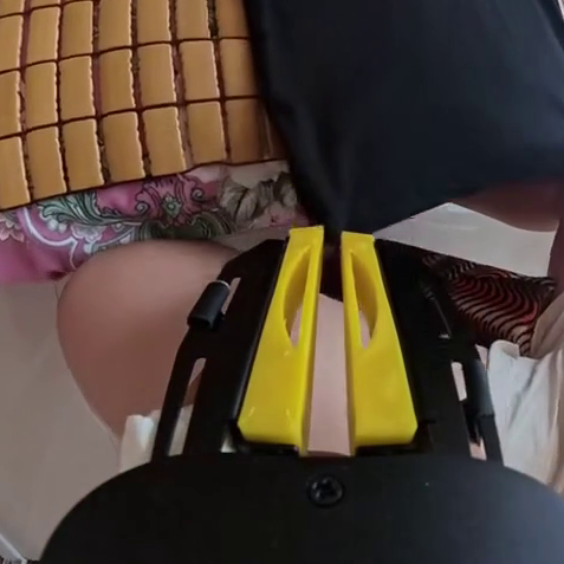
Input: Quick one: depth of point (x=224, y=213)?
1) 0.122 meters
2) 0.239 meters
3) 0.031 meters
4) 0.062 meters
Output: 2)
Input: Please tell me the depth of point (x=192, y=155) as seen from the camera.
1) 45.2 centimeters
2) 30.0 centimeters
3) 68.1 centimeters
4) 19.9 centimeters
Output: 4)
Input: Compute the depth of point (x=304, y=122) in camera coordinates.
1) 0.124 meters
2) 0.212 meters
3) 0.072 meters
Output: 2)
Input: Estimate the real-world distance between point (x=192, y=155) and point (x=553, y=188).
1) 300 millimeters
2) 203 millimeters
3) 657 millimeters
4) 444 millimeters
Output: 3)
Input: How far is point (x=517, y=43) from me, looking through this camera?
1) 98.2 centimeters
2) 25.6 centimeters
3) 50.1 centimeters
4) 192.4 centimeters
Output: 2)
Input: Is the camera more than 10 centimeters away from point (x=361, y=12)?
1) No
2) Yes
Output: 2)
